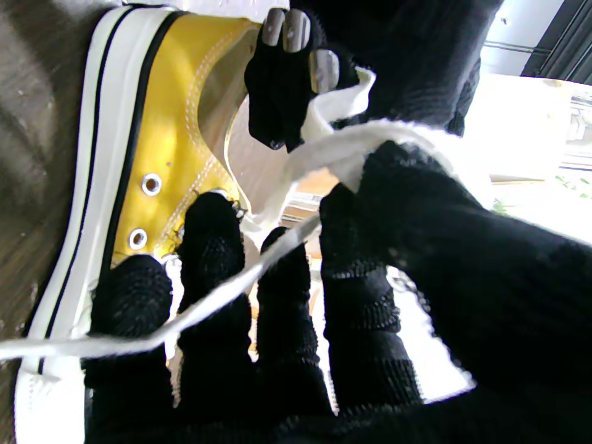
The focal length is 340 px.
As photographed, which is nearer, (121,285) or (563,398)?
(563,398)

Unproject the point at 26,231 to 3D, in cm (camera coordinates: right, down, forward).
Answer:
(-11.2, 0.4, 12.8)

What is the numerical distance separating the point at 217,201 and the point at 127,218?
0.186 ft

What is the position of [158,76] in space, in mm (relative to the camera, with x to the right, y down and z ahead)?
(-60, -64, 142)

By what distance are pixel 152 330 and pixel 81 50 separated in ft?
0.417

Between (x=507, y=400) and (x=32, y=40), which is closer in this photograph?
(x=507, y=400)

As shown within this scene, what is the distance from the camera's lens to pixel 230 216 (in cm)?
12.0

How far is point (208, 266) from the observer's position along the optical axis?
0.109 metres

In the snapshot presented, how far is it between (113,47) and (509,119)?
28.21 inches

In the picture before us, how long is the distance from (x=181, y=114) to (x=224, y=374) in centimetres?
11.0

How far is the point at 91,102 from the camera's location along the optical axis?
140 mm

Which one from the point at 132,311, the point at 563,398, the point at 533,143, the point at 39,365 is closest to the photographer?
the point at 563,398

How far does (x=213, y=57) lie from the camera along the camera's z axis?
0.147 metres

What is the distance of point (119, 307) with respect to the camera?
0.293ft

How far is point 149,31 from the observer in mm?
140

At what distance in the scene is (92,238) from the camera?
142mm

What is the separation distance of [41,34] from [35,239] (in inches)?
3.20

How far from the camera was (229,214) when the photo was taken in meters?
0.119

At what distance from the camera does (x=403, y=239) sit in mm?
75

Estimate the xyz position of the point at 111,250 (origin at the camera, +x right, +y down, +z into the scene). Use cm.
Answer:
(-8.4, 1.3, 14.5)

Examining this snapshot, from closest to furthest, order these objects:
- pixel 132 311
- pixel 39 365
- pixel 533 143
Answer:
pixel 132 311
pixel 39 365
pixel 533 143

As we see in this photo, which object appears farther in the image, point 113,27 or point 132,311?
point 113,27
